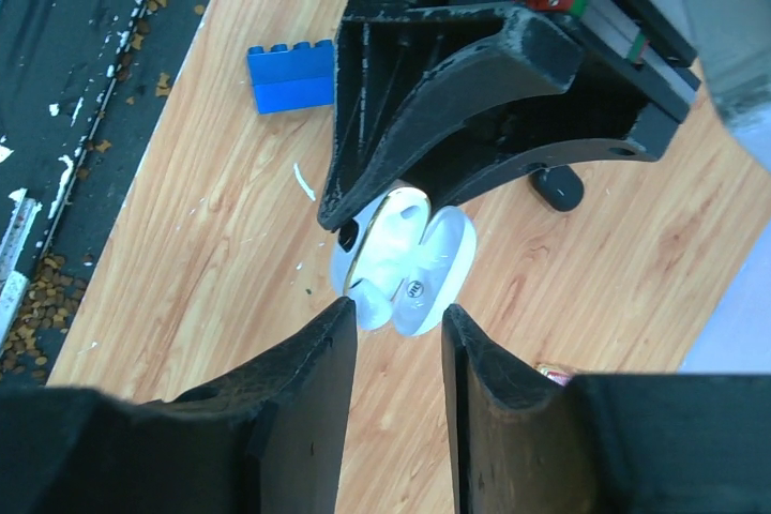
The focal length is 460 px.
How far forward, along the gripper's axis, is the blue brick at 292,82 from the tips of the jaws? [cm]
Answer: The axial distance from the jaws to the blue brick at 292,82 is 21.1 cm.
Along the gripper's pointing direction, would the thin white scrap at 302,182 lie beyond a 31 cm advance?
Answer: no
Which side would I find the thin white scrap at 302,182 on relative to my fingers, left or right?
Answer: To bring the tool in line with the thin white scrap at 302,182, nudge it left.
Looking down from my wrist, is the blue brick at 292,82 off to my left?
Answer: yes
Which direction and how far sideways to align the fingertips with the charging case at 403,252? [cm]
Answer: With respect to the gripper tips, the lateral displacement of the charging case at 403,252 is 0.1 cm right.
